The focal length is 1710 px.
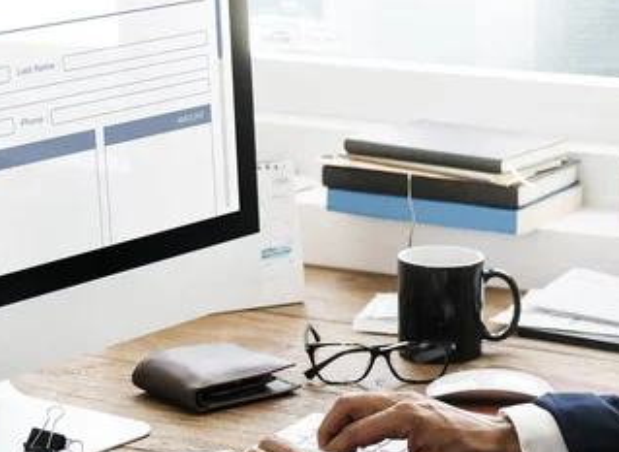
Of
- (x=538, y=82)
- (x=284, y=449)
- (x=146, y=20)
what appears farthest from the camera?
(x=538, y=82)

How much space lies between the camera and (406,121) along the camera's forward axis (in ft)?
8.32

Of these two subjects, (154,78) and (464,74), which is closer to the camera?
(154,78)

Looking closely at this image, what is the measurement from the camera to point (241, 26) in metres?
1.85

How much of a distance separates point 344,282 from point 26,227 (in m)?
0.71

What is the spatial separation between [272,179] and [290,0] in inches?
26.1

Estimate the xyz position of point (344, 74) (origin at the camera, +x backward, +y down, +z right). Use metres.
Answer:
(-2.61, -0.23, 0.05)

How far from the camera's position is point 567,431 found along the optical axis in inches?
62.0

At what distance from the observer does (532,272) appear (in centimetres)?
227

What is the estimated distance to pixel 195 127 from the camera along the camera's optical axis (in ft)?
5.96

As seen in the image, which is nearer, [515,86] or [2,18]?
[2,18]

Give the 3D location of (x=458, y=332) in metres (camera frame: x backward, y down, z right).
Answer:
(-1.93, 0.12, 0.17)

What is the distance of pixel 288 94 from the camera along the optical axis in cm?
267

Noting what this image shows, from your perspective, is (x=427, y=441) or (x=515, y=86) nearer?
(x=427, y=441)

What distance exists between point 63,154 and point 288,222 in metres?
0.52

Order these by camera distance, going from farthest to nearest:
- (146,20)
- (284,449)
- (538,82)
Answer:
(538,82)
(146,20)
(284,449)

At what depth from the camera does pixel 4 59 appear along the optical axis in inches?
64.0

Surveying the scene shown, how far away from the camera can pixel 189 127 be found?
71.3 inches

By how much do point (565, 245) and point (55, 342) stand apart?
0.81 m

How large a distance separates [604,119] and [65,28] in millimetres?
1014

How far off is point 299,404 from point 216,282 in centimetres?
17

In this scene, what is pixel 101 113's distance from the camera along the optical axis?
67.7 inches

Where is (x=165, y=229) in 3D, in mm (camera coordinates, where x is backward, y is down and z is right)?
(-1798, 4, -151)
